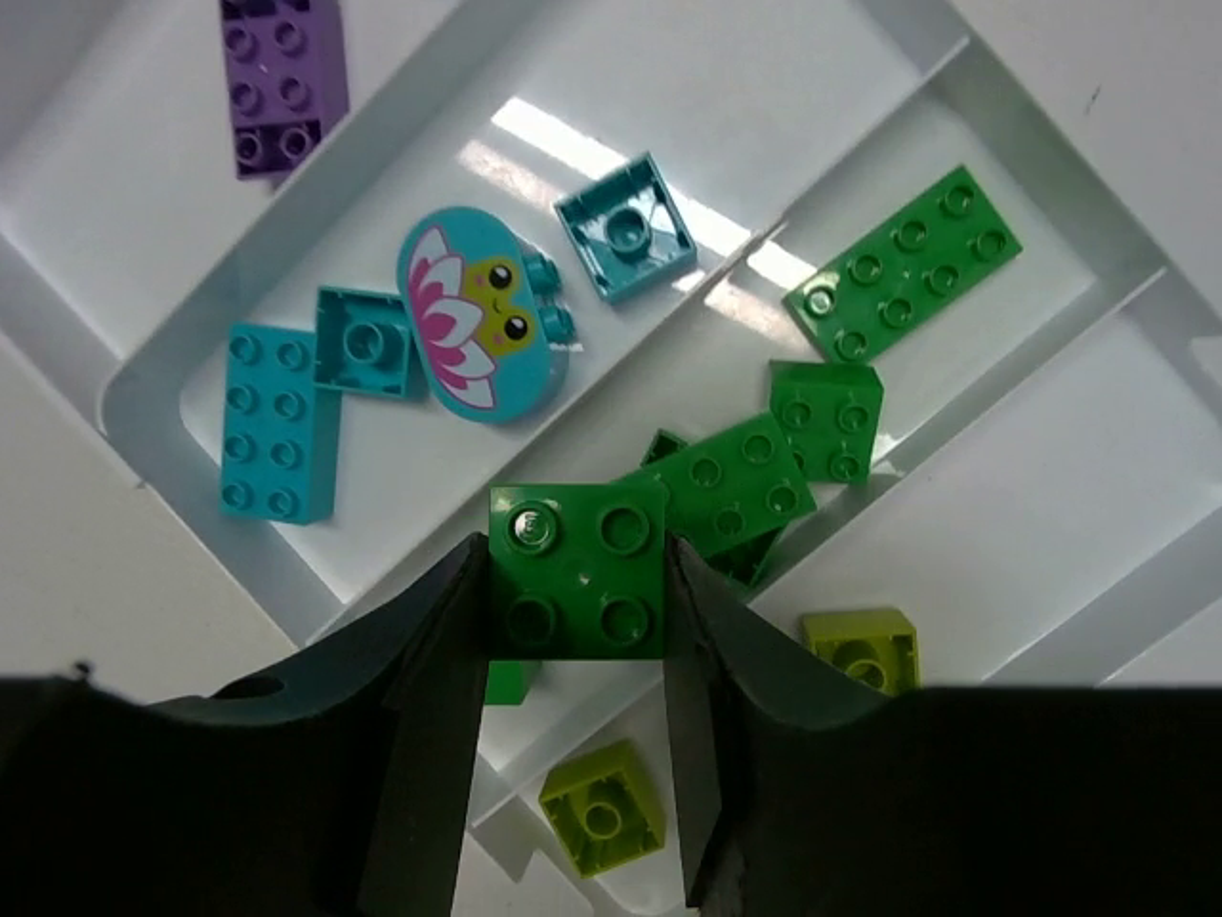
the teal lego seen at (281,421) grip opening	0.036 metres
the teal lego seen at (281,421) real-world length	0.062 metres
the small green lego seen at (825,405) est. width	0.029 metres
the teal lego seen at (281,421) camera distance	0.242 metres
